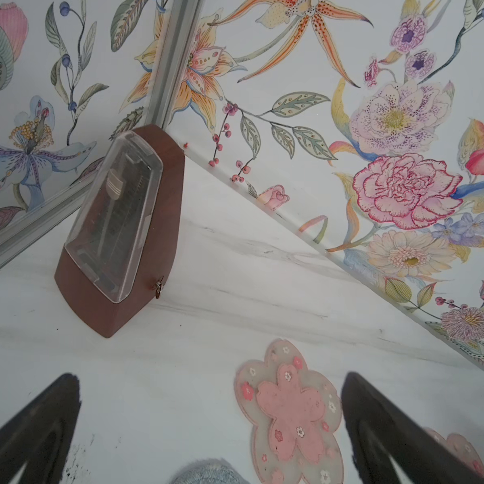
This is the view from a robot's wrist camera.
How far does the brown metronome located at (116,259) lie from the point of view of this shot?
Approximately 23.6cm.
Tell me the sideways distance I'd have to cover to line up with the brown metronome.
About 7.9cm to the left.
